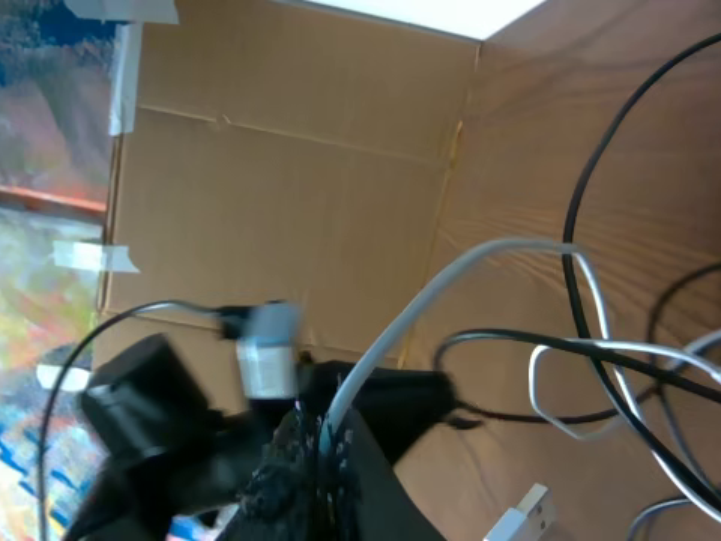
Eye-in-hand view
Q: How much distance separates the camera from the point at <418, 490>, in metres? Answer in JSON.
A: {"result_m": 0.783}
Q: How much distance separates the camera from the point at <427, 469>, in metres? Answer in JSON.
A: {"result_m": 0.764}
Q: How much distance separates the camera from the point at <262, 347>, in metres? Answer in JSON.
A: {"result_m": 0.254}
